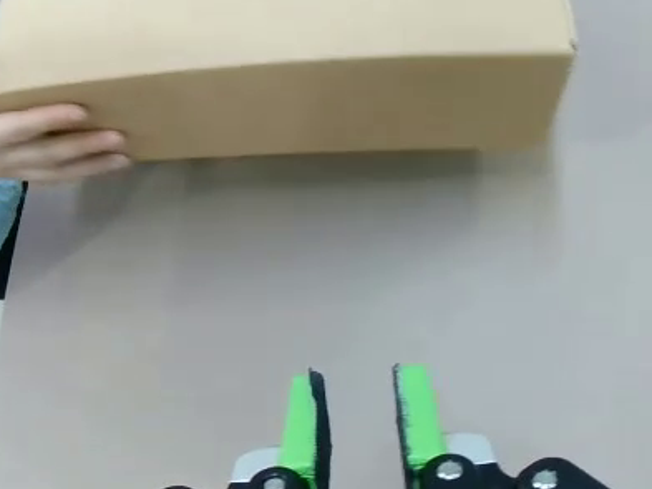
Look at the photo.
Operator: Would pixel <613, 27> be farther from the viewpoint than pixel <239, 95>? True or false?
Robot: True
Operator: Pixel <347, 10> — depth, in inches?
Robot: Somewhere near 11.3 inches.
Operator: Depth estimate for pixel <385, 10>, please. Use inches.
Robot: It's roughly 11.1 inches from the lens.
Operator: Of pixel <221, 75> and pixel <598, 357>, which has the smaller depth?
Robot: Pixel <221, 75> is closest.
Operator: What's the z-distance of pixel <83, 307> from the camera, in inches?
Robot: Around 17.8 inches.
Operator: distance pixel <385, 10> and pixel <239, 95>
Use inches.
Robot: About 3.5 inches, straight-line.
